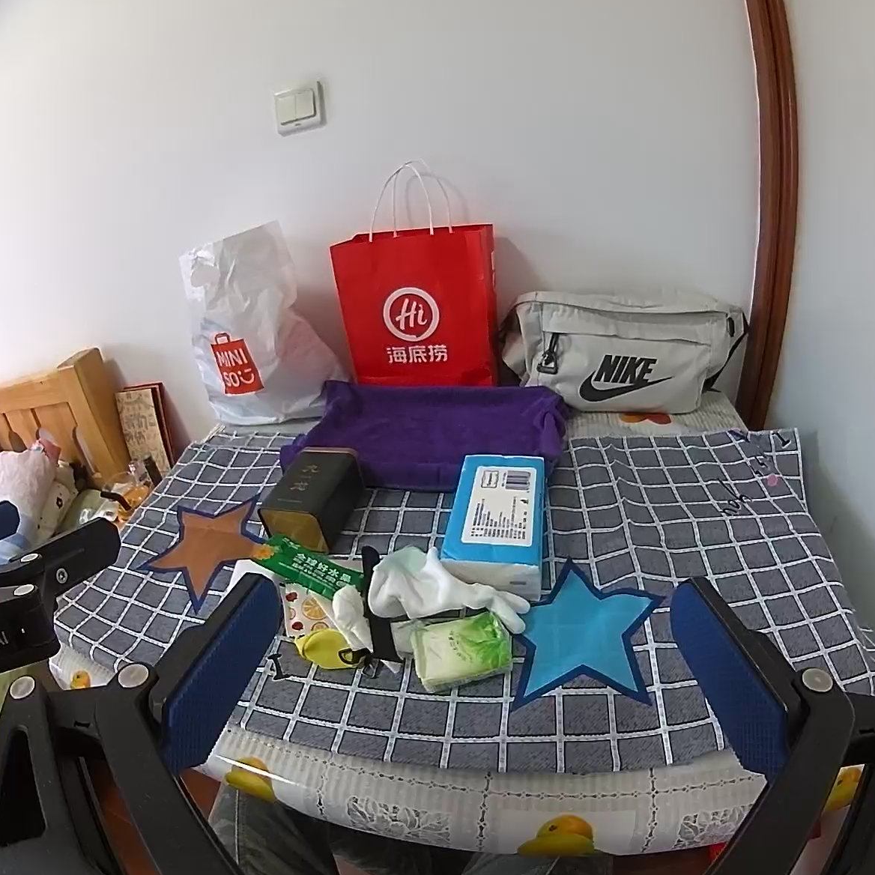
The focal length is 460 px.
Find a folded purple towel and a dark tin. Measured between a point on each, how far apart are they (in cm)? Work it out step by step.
Folded purple towel: at (437, 427), depth ~ 67.9 cm
Dark tin: at (315, 502), depth ~ 46.0 cm
Difference across the image ~ 14.0 cm
Depth difference = 67.9 - 46.0 = 21.9 cm
Straight-line distance = sqrt(difference across the image**2 + depth difference**2) = sqrt(14.0**2 + 21.9**2) = 26.0 cm
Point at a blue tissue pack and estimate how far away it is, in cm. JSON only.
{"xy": [498, 517], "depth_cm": 43.4}
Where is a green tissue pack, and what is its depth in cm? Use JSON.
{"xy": [463, 646], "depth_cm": 35.1}
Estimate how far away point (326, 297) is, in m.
0.78
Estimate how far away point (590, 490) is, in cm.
54.1
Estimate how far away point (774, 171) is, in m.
0.55
